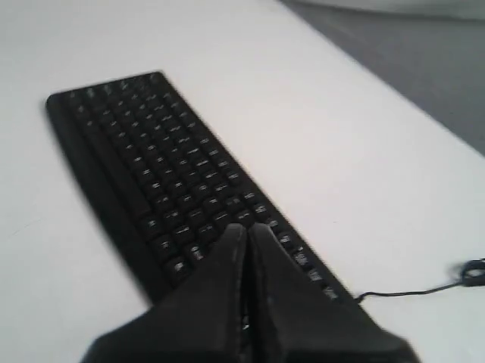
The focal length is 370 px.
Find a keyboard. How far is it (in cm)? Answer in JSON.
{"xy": [161, 181], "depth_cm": 36.1}
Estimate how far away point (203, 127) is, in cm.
42.5
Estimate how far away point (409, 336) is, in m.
0.340
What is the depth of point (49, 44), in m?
0.491
